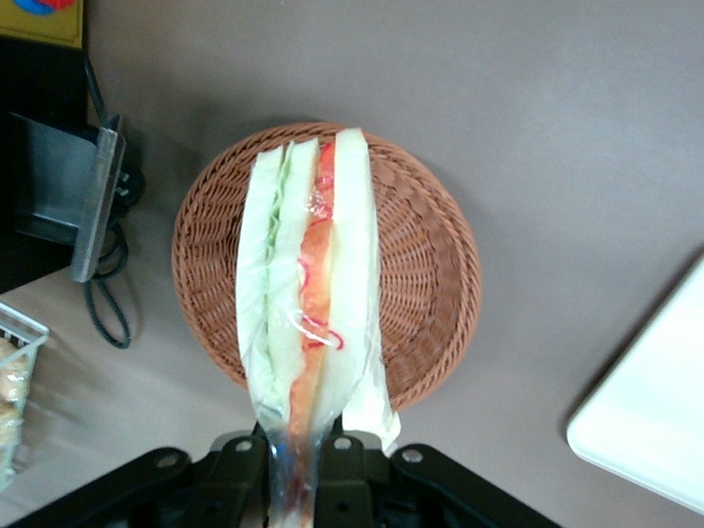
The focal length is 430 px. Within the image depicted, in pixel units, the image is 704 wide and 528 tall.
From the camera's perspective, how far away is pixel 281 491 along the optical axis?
12.0 cm

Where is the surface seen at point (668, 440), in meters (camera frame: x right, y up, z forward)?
(0.324, -0.176, 0.438)

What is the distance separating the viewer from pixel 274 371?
12.9 centimetres

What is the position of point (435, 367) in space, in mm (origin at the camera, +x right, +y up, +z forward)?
(75, -92, 398)

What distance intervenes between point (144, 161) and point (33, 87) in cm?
10.5

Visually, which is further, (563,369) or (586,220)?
(563,369)

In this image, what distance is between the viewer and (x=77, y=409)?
0.598 meters

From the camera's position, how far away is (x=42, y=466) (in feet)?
2.152

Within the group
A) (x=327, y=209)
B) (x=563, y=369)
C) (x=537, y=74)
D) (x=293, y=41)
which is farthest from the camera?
(x=563, y=369)

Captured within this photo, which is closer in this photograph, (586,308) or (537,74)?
(537,74)

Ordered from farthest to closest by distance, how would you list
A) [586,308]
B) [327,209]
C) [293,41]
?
[586,308] > [293,41] > [327,209]

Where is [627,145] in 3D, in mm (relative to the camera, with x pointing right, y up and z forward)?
(229, 104, 356)

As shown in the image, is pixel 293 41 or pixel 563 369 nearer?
pixel 293 41

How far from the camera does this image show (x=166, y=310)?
508mm

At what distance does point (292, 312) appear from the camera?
5.17 inches

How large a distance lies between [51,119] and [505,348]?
19.16 inches

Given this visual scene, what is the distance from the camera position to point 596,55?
0.338 m

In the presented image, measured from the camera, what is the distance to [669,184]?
0.360 meters

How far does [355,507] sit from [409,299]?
1.136 ft

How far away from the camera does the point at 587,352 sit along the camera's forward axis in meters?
0.425

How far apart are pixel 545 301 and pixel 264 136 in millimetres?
303

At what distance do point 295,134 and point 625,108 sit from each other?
0.271 meters

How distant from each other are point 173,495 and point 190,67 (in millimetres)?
404
